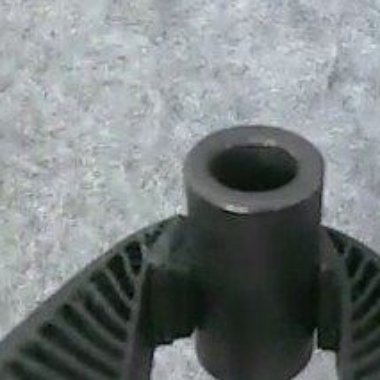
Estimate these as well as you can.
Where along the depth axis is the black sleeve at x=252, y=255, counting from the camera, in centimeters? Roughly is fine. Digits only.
11

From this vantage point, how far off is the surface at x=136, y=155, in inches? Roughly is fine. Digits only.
10

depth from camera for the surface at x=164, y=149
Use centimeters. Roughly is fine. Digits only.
25

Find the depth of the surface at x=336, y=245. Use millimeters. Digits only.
124

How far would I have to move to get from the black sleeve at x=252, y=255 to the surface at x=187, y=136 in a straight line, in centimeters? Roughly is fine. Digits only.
14

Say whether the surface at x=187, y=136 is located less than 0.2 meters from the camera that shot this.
No.

